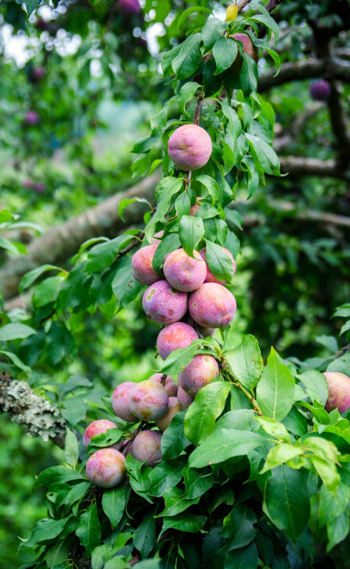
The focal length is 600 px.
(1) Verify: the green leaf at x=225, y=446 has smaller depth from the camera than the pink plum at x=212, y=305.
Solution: Yes
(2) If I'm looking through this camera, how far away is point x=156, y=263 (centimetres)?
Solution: 69.0 cm
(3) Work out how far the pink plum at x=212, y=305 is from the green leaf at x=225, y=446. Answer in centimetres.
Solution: 16.6 cm
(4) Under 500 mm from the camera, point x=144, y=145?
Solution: No
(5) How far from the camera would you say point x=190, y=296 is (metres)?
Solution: 0.689 m
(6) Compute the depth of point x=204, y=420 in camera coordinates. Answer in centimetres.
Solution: 61.3 cm
